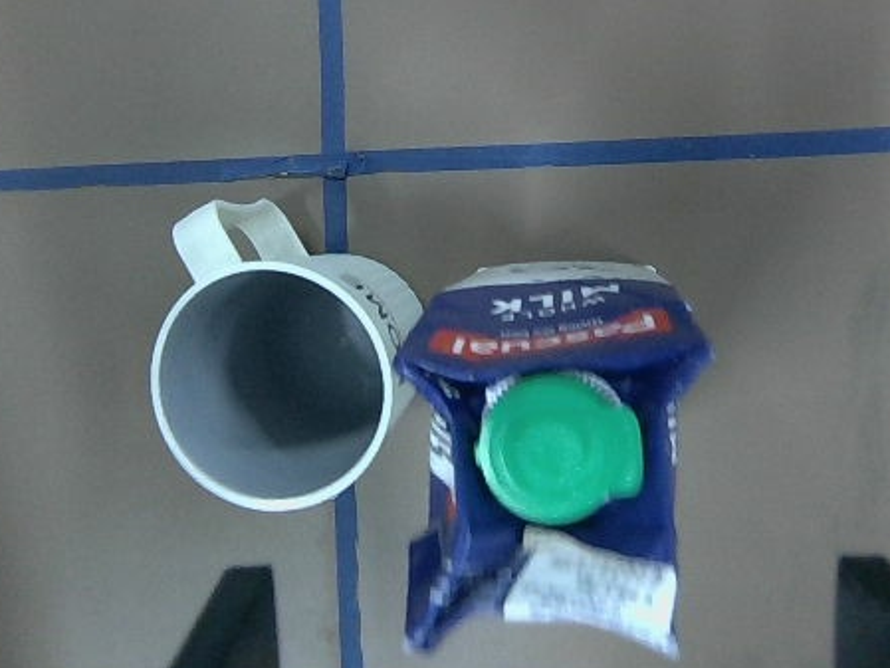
- the cup near <276, 391> lateral displacement (centimetres; count left as positive): 9.8
- TCP to the cup near <276, 391> along tool axis (centimetres): 22.2
